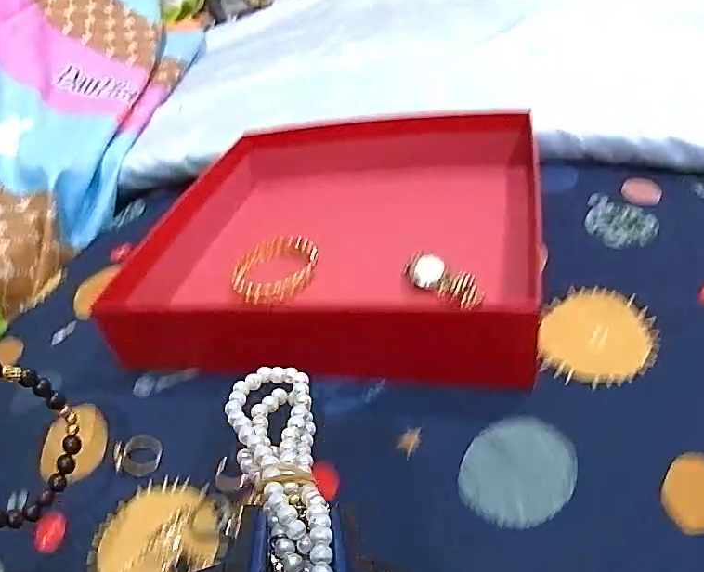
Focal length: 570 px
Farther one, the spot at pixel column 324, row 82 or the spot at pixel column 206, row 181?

The spot at pixel column 324, row 82

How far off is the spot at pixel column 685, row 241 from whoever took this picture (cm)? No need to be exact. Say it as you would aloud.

Thirty-three centimetres

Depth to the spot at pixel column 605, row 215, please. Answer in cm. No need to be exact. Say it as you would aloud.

Thirty-seven centimetres

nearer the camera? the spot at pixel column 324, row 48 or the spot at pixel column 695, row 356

The spot at pixel column 695, row 356

